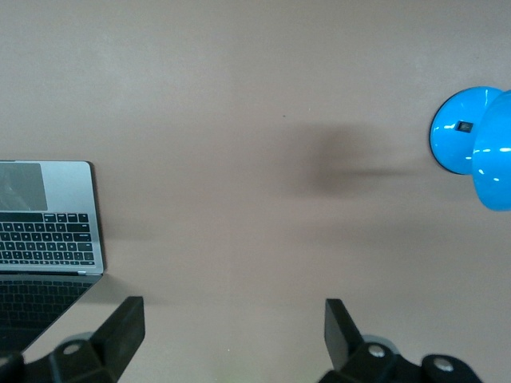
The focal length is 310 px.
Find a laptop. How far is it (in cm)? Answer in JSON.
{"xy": [52, 262], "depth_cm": 56.6}
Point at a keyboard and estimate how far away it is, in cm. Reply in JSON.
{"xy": [34, 238], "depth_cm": 55.4}
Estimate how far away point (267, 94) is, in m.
0.496
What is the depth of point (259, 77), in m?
0.490
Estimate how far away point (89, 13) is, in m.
0.471
